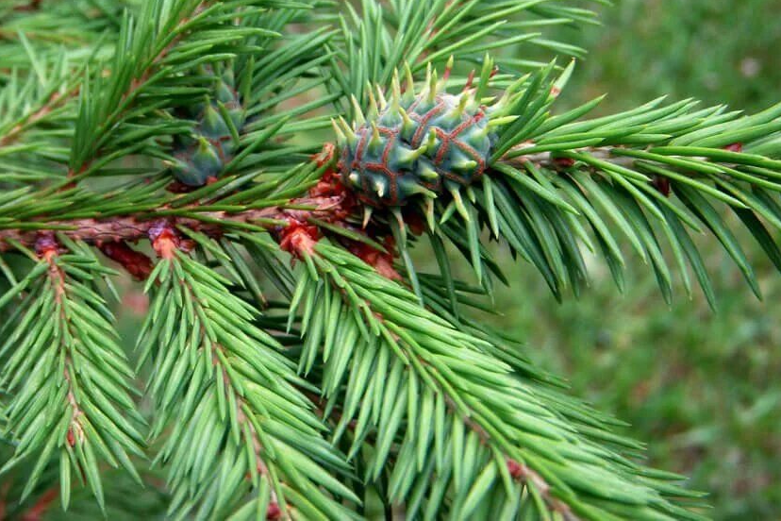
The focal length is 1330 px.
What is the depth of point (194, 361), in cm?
20.5
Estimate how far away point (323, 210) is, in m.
0.222
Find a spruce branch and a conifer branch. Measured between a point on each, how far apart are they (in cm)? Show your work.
Spruce branch: pixel (205, 1), depth: about 22.1 cm
Conifer branch: pixel (68, 374), depth: about 20.7 cm
Difference across the image: about 6.3 cm
Depth difference = 22.1 - 20.7 = 1.4 cm
Distance = sqrt(difference across the image^2 + depth difference^2) = sqrt(6.3^2 + 1.4^2) = 6.5 cm
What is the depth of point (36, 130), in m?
0.251
